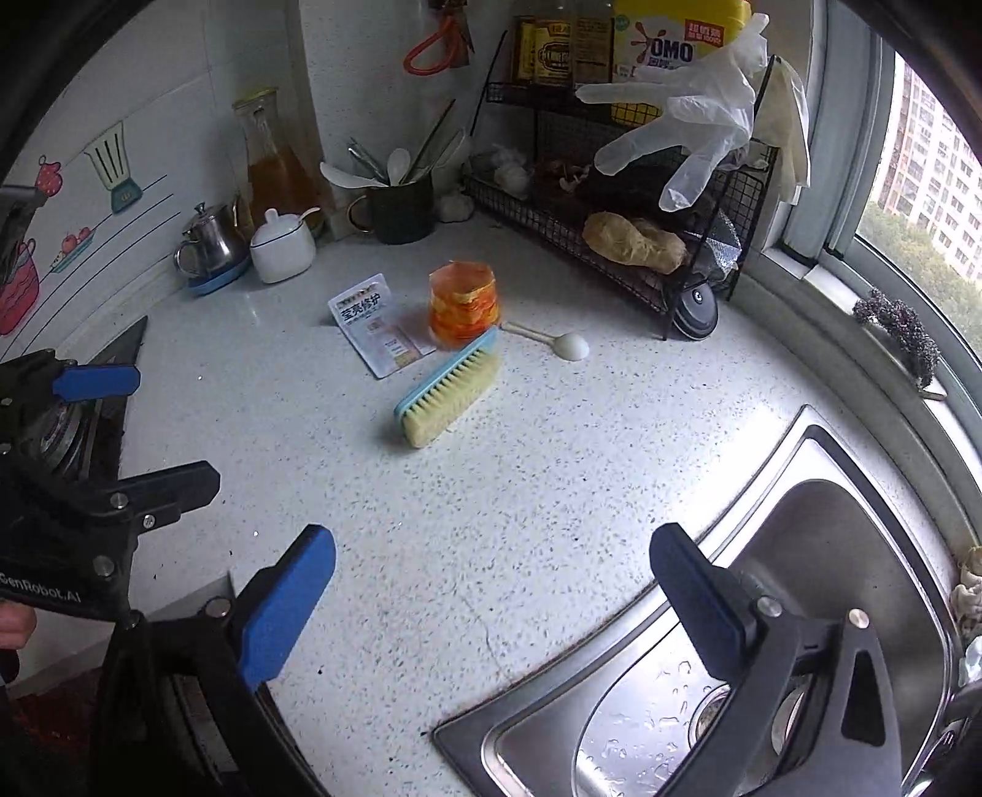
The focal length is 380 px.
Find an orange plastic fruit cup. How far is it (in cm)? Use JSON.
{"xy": [461, 289], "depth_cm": 28.8}
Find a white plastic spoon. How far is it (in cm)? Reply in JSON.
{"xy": [571, 347], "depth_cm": 31.5}
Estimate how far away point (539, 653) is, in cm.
18.2
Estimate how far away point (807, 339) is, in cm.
30.5
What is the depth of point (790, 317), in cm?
31.5
